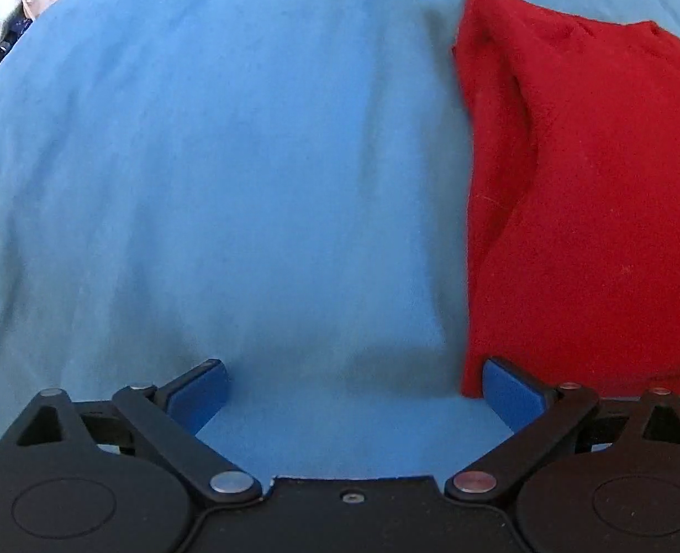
**How far away does the surface at column 585, row 146 sit from the point where this was shot? Round it. Spell it out.**
sixteen centimetres

**Between the surface at column 622, row 22 and the surface at column 357, row 115, how far is it? Round it. Spell it out.**
twenty-seven centimetres

**Give the pixel coordinates of a blue bedspread.**
column 225, row 151

